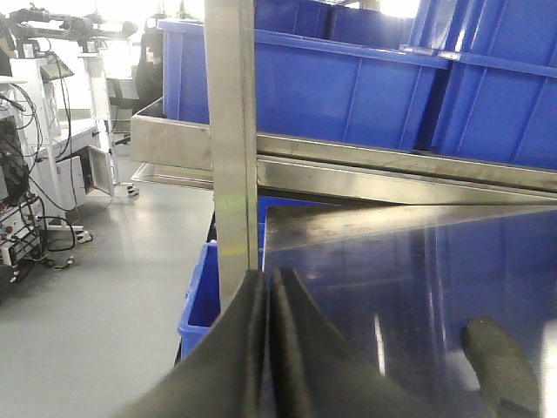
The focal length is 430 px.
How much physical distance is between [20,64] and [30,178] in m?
0.48

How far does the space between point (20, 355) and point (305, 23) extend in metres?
1.50

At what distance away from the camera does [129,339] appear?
1.56m

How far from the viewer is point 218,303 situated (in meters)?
1.13

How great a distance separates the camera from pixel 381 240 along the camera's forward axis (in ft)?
1.75

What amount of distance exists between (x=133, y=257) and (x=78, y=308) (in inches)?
16.56

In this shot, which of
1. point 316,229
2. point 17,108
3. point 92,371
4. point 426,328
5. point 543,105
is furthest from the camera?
point 17,108

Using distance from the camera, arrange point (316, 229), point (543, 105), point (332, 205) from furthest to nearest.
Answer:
point (543, 105), point (332, 205), point (316, 229)

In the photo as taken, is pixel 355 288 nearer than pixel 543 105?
Yes

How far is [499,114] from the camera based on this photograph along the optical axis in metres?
0.70

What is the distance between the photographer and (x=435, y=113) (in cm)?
73.6

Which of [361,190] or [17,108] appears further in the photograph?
[17,108]

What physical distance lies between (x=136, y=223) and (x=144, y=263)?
461 millimetres

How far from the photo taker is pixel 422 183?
0.64 m

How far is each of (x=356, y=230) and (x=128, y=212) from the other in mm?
2234

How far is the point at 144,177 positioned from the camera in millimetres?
683

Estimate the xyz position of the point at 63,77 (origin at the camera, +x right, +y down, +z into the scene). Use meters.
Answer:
(-0.974, -0.537, 2.048)

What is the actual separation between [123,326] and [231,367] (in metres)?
1.71

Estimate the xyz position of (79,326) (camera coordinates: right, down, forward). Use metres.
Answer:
(-0.707, 0.509, 1.616)

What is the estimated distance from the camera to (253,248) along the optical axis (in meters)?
0.66

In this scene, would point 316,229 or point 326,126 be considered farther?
point 326,126

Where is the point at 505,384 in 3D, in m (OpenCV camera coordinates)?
(0.166, 0.136, 0.303)

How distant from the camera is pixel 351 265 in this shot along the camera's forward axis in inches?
18.77
